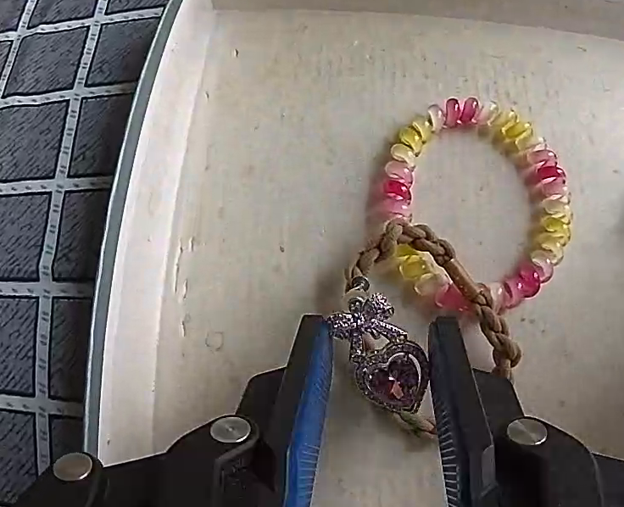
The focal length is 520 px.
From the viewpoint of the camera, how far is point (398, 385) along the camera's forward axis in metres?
0.130

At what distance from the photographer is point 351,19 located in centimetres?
18.8

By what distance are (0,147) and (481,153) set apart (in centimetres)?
18.4

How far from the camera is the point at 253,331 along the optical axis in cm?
15.4

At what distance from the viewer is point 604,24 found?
17.7cm

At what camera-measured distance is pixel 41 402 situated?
151mm

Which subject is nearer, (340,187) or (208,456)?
(208,456)

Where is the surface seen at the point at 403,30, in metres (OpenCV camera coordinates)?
(0.034, -0.085, 0.185)

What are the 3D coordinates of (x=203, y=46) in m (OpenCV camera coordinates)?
(-0.042, -0.076, 0.182)

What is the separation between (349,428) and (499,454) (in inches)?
2.79

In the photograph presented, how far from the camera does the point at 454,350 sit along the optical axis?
105 mm

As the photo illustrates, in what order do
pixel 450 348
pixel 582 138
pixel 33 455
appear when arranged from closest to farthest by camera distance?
pixel 450 348 < pixel 33 455 < pixel 582 138

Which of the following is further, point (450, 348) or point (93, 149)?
point (93, 149)

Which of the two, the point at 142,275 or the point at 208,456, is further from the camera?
the point at 142,275

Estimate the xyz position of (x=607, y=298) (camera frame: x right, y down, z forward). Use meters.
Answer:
(0.094, 0.017, 0.149)

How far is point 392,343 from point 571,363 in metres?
0.060

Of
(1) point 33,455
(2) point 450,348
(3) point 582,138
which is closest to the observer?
(2) point 450,348

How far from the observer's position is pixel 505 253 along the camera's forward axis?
155mm

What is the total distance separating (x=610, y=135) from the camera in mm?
167

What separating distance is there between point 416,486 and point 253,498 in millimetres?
79

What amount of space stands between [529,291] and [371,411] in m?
0.059

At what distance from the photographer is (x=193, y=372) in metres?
0.151

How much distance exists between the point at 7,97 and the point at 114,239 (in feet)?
0.364
